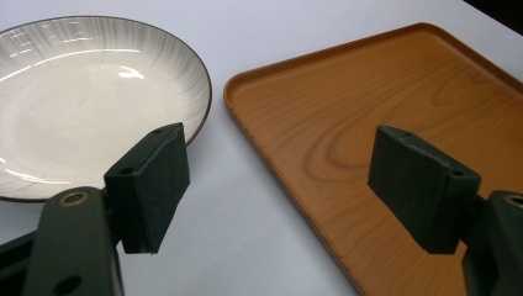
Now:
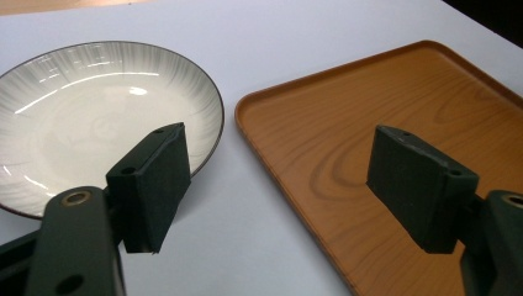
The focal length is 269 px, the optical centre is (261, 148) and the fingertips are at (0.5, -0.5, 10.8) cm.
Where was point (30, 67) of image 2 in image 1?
[0, 41]
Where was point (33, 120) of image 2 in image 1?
[5, 98]
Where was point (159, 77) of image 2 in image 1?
[144, 54]
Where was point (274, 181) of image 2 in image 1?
[265, 163]
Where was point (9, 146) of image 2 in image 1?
out of view
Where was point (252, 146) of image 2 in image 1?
[242, 126]
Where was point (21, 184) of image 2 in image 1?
out of view
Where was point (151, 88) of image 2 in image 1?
[135, 66]
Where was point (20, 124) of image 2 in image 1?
out of view
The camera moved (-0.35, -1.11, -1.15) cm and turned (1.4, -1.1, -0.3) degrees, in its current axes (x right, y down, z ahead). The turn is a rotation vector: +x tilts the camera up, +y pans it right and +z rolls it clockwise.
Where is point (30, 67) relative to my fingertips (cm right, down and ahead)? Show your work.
Same point in image 1: (0, 41)
Lens distortion: small, but the shift is too small to rely on once the turn is undone
Depth: about 22.6 cm
Right of the camera: about -19.7 cm
Down from the camera: about -6.9 cm
From the fingertips = (right, down, depth) - fingertips = (-19.7, -6.9, 22.6) - (0.5, -0.5, 10.8) = (-20.2, -6.4, 11.8) cm
Between the fingers? no
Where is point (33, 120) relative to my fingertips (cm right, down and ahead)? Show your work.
Same point in image 1: (5, 98)
Lens distortion: small
With the camera's turn undone = (5, 98) rotated by (-1.4, 1.1, 0.3) degrees = (16, 104)
Disparity in x = 16 - 33 = -17 px
Pixels from centre = 16 - 261 = -245 px
Depth = (focal length * move right - pixels from centre * move ahead) / disparity = (269 * (-0.35) - (-245) * (-1.15)) / (-17) = (-94.15 - 281.75) / (-17) = -375.9 / (-17) = 22.1 cm
Right of the camera: about -19.0 cm
Down from the camera: about -2.3 cm
From the fingertips = (right, down, depth) - fingertips = (-19.0, -2.3, 22.1) - (0.5, -0.5, 10.8) = (-19.5, -1.8, 11.3) cm
Between the fingers? no
